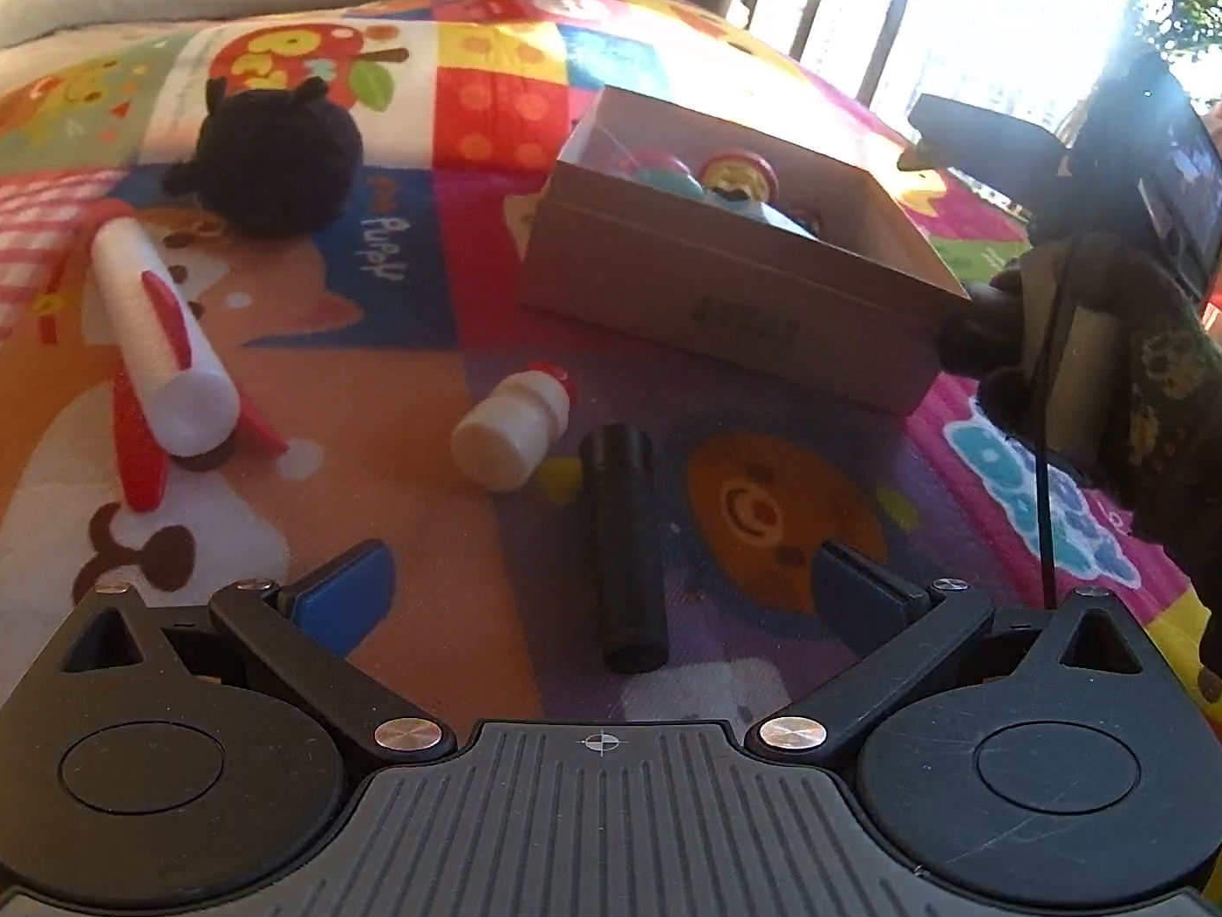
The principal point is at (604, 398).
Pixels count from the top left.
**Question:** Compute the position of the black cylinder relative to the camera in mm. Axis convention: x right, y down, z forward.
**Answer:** (6, 30, 191)

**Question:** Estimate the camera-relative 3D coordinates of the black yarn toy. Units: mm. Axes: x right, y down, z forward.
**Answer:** (-144, -99, 253)

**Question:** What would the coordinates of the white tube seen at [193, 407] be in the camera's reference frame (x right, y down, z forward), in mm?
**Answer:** (-113, 6, 156)

